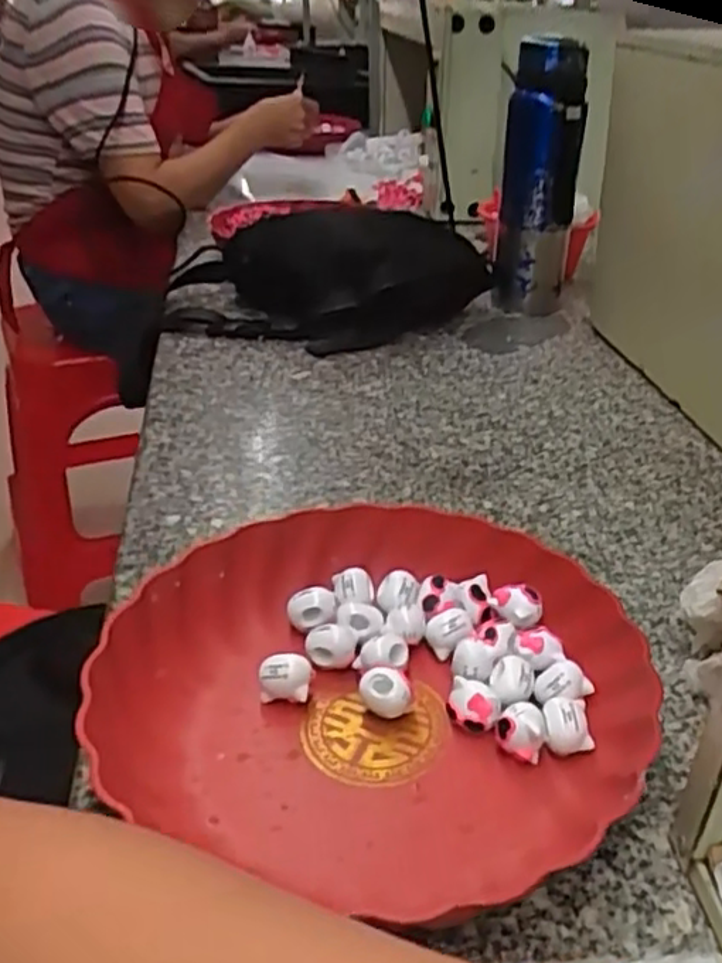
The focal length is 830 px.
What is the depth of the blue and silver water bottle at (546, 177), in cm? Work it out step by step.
Edges: (560, 36), (521, 314)
Physical size ≈ 28.6 cm
Size in the image = √((560 − 521)² + (314 − 36)²) = 281 px
Distance = focal length × physical size ÷ size in the image = 830 × 28.6 ÷ 281 = 84.5 cm
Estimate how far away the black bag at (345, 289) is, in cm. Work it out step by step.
Edges: (162, 318), (489, 268)
Physical size ≈ 32.9 cm
Size in the image = √((489 − 162)² + (318 − 268)²) = 331 px
Distance = focal length × physical size ÷ size in the image = 830 × 32.9 ÷ 331 = 82.5 cm
